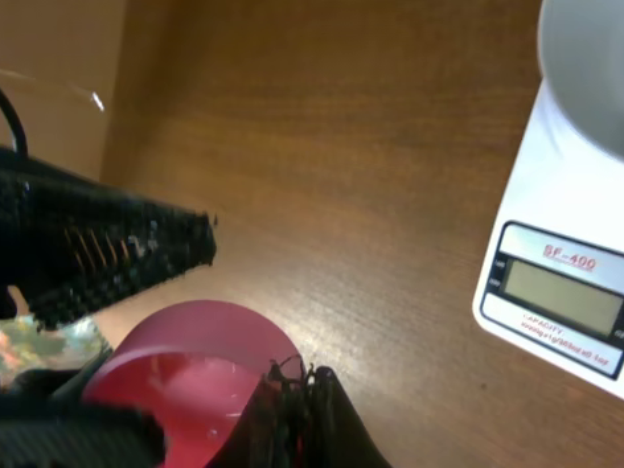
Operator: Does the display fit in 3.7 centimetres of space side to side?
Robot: Yes.
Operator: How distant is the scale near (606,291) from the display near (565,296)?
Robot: Straight line: 1.8 centimetres.
